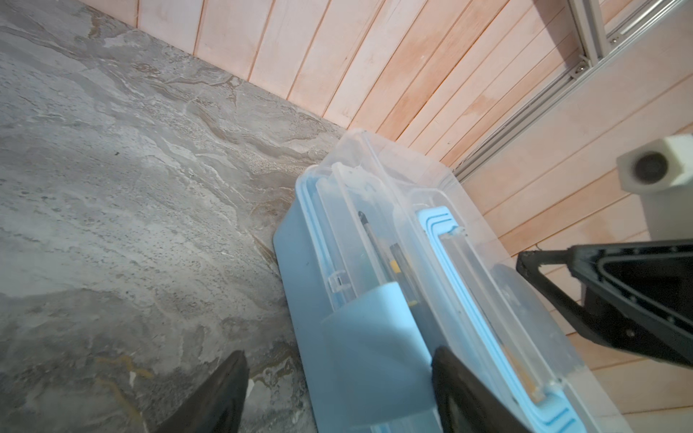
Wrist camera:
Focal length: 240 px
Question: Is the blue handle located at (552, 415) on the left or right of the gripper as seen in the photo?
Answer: right

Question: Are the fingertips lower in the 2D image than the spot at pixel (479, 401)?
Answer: no

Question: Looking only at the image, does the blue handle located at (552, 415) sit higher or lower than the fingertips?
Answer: lower

